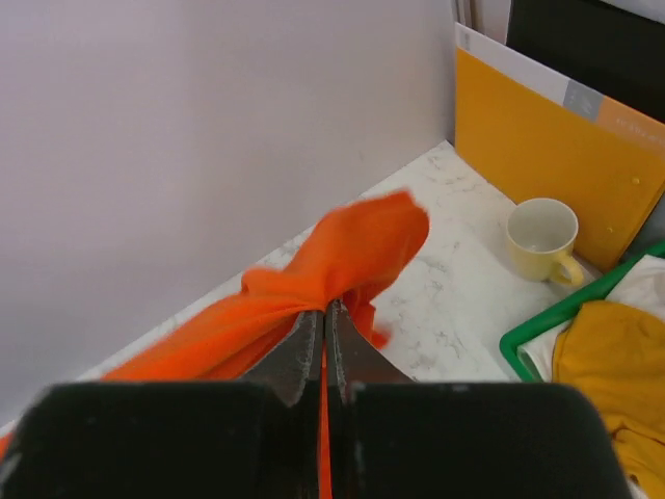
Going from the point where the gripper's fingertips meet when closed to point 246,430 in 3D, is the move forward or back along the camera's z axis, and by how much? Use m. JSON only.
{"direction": "back", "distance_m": 0.116}

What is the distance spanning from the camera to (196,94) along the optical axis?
0.512 metres

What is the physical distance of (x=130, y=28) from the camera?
43.7 cm

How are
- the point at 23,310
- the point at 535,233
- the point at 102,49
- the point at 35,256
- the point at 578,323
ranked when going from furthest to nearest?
the point at 23,310
the point at 35,256
the point at 535,233
the point at 578,323
the point at 102,49

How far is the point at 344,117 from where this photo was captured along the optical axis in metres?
0.628

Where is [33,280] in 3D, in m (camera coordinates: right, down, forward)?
(-0.444, 0.045, 0.602)

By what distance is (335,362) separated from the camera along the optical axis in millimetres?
89

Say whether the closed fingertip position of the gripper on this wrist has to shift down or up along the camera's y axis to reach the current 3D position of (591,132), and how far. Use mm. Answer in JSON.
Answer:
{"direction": "up", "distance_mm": 149}

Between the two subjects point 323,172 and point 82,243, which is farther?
point 323,172

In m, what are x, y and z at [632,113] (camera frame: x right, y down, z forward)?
(0.289, -0.131, 0.384)

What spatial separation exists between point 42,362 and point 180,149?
49.6 centimetres

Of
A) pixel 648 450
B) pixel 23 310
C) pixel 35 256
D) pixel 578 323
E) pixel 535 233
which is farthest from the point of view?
pixel 23 310

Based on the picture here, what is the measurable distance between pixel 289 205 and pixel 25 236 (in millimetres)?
385

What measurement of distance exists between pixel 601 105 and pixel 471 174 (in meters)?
0.286

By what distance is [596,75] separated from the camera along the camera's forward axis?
41.5 centimetres

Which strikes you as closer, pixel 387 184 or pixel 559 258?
pixel 559 258

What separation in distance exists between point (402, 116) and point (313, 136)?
0.160 metres

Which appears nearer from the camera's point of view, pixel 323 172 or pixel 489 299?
pixel 489 299

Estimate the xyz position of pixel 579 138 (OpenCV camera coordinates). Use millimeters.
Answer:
(283, -127, 457)

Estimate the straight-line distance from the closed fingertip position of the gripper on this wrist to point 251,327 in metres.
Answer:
0.028

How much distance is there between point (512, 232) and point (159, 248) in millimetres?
531

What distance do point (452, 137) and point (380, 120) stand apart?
0.171 metres

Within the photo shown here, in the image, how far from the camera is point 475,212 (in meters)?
0.653

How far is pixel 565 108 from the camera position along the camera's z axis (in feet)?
1.476

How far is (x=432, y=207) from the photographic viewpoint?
27.08 inches

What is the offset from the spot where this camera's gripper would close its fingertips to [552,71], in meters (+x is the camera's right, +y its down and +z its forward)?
(0.244, -0.217, 0.290)

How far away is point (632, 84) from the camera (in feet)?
1.271
